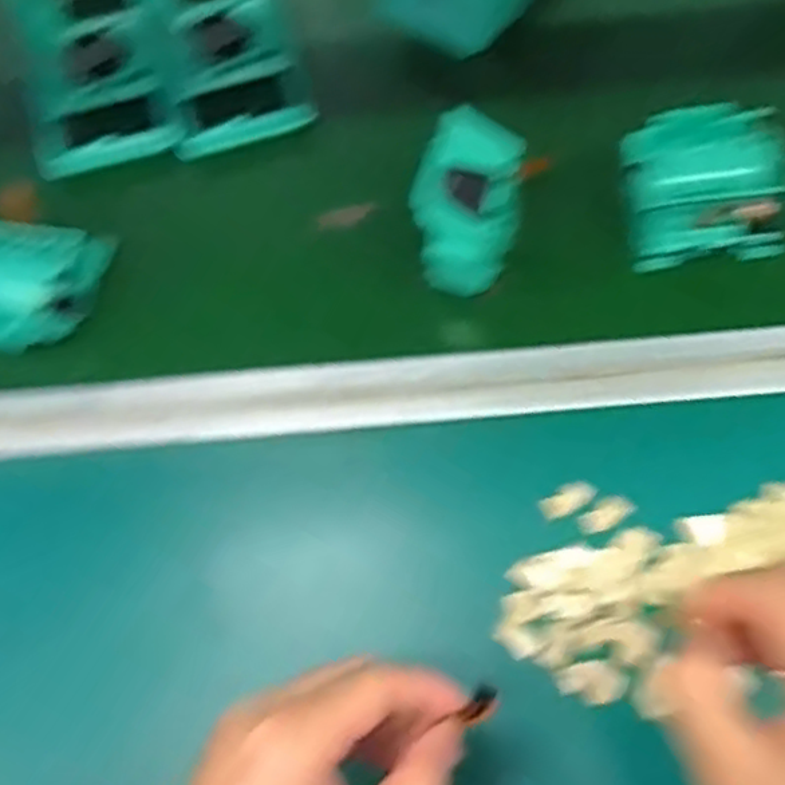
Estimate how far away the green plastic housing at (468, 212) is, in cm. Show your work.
Edge pixels: (494, 121), (437, 290)
Actual size ≈ 9.6 cm
Size in the image = √((494 - 437)² + (290 - 121)²) = 178 px
Focal length ≈ 860 px
Depth = focal length · actual size / size in the image = 860 · 9.6 / 178 = 46.4 cm
